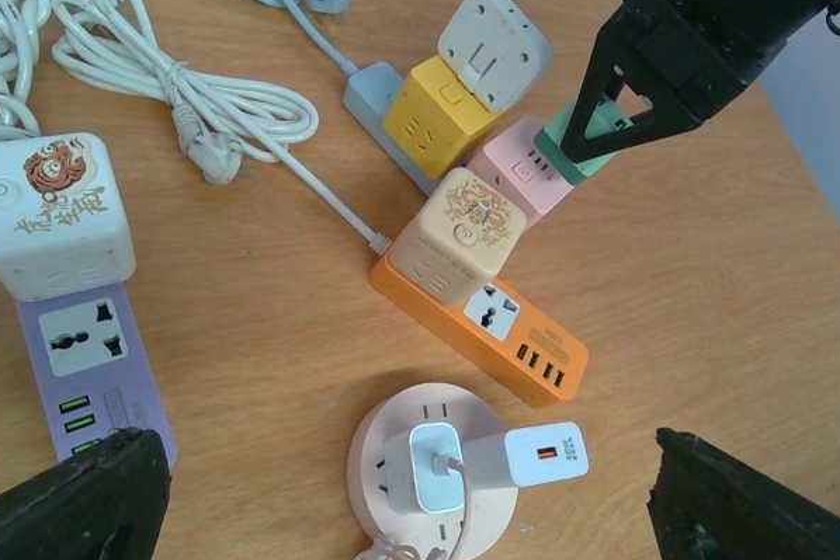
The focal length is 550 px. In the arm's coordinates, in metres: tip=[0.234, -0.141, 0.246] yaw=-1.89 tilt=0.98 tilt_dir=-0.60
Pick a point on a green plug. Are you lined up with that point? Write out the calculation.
Green plug: pixel (608, 117)
Going straight down, the gripper lands at: (236, 515)
Gap right in the picture: about 0.154 m
Gap up in the picture: about 0.205 m
Picture right, in the arm's axes = (cos(yaw), sin(yaw)) = (cos(-1.89), sin(-1.89)) = (-0.314, -0.949)
Picture up, in the arm's axes = (-sin(yaw), cos(yaw)) = (0.949, -0.314)
Move = gap right * picture right + gap up * picture up = 0.154 * (-0.314, -0.949) + 0.205 * (0.949, -0.314) = (0.146, -0.211) m
Target = tip + move = (0.234, -0.141) + (0.146, -0.211) = (0.380, -0.352) m
Distance to move = sqrt(0.146^2 + (-0.211)^2) = 0.257 m
Lined up (within 0.02 m)? 0.257 >= 0.02, so no
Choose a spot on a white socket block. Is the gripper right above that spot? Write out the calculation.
White socket block: pixel (49, 225)
Going straight down, the gripper lands at: (236, 515)
Gap right in the picture: about -0.104 m
Gap up in the picture: about 0.106 m
Picture right, in the arm's axes = (cos(yaw), sin(yaw)) = (cos(-1.89), sin(-1.89)) = (-0.314, -0.949)
Picture up, in the arm's axes = (-sin(yaw), cos(yaw)) = (0.949, -0.314)
Move = gap right * picture right + gap up * picture up = -0.104 * (-0.314, -0.949) + 0.106 * (0.949, -0.314) = (0.133, 0.065) m
Target = tip + move = (0.234, -0.141) + (0.133, 0.065) = (0.367, -0.076) m
Distance to move = sqrt(0.133^2 + 0.065^2) = 0.148 m
Lined up (within 0.02 m)? 0.148 >= 0.02, so no
